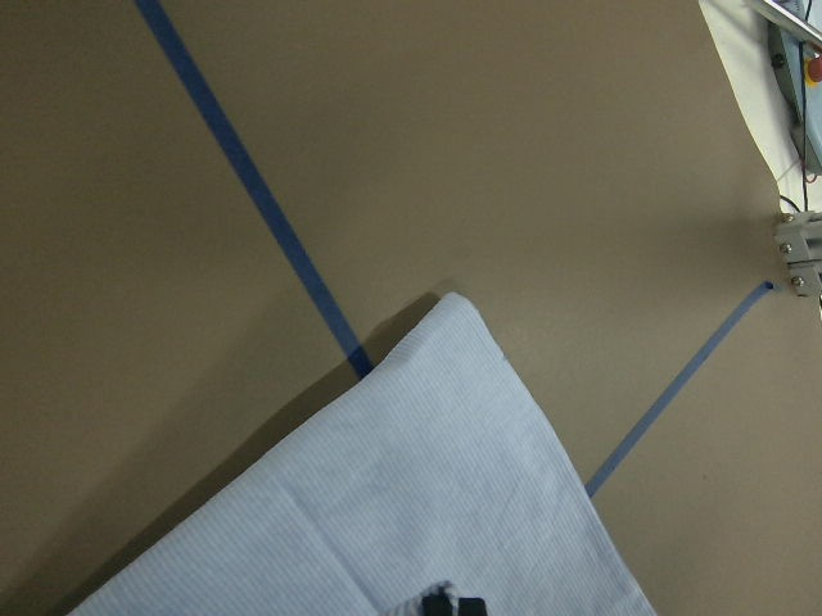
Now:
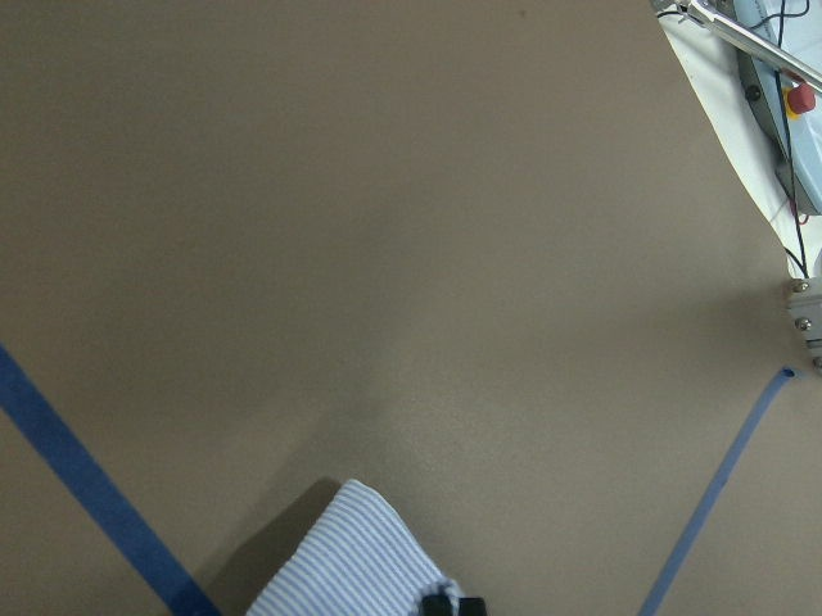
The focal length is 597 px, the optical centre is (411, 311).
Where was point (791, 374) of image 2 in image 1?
[771, 287]
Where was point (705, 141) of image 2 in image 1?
[722, 94]
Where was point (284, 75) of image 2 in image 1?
[421, 18]
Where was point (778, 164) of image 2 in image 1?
[794, 127]
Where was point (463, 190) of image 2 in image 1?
[533, 112]
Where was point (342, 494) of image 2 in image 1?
[446, 297]
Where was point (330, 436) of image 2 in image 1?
[438, 267]
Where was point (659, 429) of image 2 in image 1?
[660, 307]
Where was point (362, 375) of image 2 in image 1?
[459, 231]
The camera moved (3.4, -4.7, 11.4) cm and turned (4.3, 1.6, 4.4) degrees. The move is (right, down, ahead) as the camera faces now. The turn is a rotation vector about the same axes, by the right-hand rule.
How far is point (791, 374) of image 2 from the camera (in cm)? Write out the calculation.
In image 1: (771, 287)
Lens distortion: small
Corrected for the turn = (771, 287) rotated by (-4.3, -1.6, -4.4) degrees = (747, 305)
Shift in y = 305 − 374 = -69 px
Pixels from centre = 305 − 311 = -6 px
Depth = (focal length × move down − pixels from centre × move ahead) / shift = (597 × (-4.7) − (-6) × 11.4) / (-69) = (-2805.9 − (-68.4)) / (-69) = -2737.5 / (-69) = 39.7 cm
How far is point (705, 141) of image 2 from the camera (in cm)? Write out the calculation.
In image 1: (722, 94)
Lens distortion: small
Corrected for the turn = (722, 94) rotated by (-4.3, -1.6, -4.4) degrees = (679, 124)
Shift in x = 679 − 705 = -26 px
Pixels from centre = 679 − 411 = 268 px
Depth = (focal length × move right − pixels from centre × move ahead) / shift = (597 × 3.4 − 268 × 11.4) / (-26) = (2029.8 − 3055.2) / (-26) = -1025.4 / (-26) = 39.4 cm
